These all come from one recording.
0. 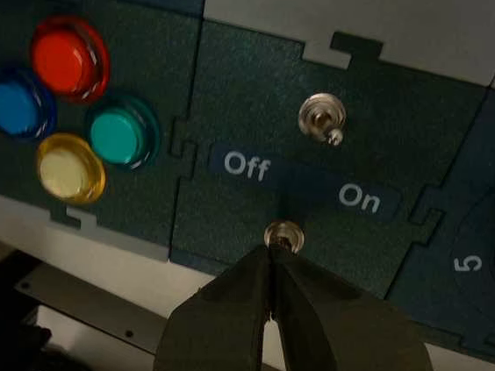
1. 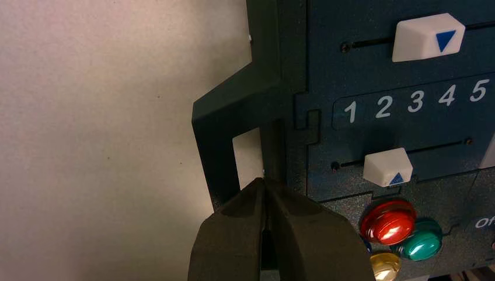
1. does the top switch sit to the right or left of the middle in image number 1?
right
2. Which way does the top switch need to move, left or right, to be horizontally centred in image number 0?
right
